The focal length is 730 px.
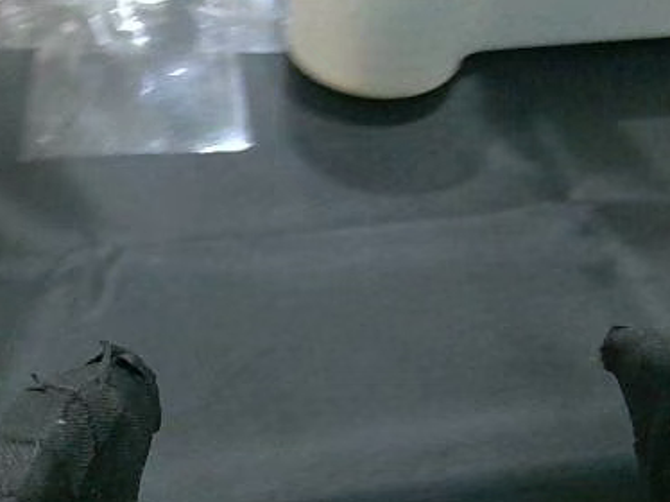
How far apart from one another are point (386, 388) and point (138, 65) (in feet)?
0.400

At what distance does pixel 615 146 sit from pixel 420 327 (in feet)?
0.308

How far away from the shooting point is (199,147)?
0.192 metres

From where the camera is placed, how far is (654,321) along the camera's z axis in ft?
0.553

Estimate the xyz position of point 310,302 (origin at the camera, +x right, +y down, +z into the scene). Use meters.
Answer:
(-0.005, 0.012, 0.163)

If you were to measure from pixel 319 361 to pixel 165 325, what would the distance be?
0.034 m

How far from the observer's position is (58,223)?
0.169 meters

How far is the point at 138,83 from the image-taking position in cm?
20.7

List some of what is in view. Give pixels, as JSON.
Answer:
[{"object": "clear plastic bag", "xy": [128, 45]}]

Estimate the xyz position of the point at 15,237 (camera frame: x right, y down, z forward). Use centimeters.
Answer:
(-7.2, -0.3, 16.5)

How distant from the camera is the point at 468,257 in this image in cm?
17.6

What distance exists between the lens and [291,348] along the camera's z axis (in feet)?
0.506

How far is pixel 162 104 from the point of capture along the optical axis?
20.2 cm

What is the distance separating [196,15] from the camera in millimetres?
232

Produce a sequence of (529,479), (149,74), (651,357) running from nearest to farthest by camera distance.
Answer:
(651,357), (529,479), (149,74)

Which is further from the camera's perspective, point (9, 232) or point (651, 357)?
point (9, 232)

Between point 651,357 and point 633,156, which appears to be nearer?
point 651,357

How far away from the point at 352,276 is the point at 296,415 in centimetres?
3.8
